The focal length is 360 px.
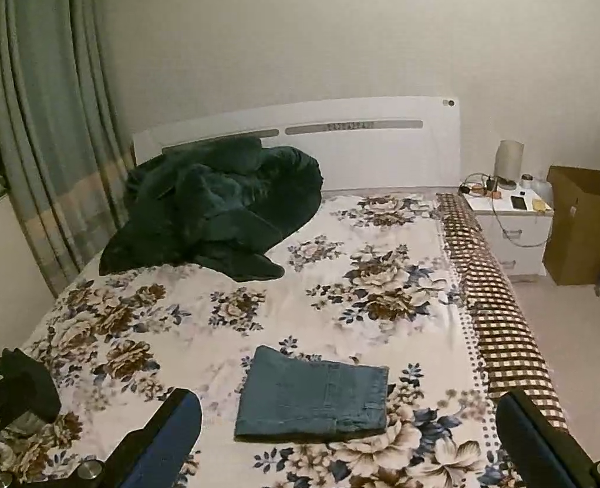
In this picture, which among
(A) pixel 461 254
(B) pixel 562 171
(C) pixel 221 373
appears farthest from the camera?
(B) pixel 562 171

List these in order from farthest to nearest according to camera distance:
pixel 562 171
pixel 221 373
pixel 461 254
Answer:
pixel 562 171 → pixel 461 254 → pixel 221 373

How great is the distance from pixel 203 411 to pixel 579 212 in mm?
1817

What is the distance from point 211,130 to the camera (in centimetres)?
190.3

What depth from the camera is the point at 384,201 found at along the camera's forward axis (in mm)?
1668

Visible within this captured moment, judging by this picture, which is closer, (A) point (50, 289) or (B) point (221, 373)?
(B) point (221, 373)

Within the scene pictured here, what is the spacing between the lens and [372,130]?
174.8 cm

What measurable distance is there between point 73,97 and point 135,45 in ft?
1.553

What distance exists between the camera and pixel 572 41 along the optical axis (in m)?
1.296

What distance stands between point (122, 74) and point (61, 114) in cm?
51.3

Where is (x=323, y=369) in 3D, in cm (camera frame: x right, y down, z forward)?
(5.2, 29.3, 81.3)

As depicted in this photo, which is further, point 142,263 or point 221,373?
point 142,263

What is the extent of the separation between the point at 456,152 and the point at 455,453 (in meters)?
1.521

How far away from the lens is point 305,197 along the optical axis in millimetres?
1656

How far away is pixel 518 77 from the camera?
1487 millimetres

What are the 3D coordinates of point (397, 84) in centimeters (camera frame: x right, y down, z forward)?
(45.8, -81.4, 165.0)

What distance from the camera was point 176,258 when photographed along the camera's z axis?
138.1 centimetres

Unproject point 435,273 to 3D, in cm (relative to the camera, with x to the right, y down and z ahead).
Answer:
(44.0, 9.2, 111.9)

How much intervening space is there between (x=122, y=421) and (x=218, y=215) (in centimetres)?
81.6

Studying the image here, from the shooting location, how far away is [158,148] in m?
2.000

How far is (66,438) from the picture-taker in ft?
2.370

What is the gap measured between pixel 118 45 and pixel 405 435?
2308mm

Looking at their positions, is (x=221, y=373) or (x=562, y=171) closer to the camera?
(x=221, y=373)
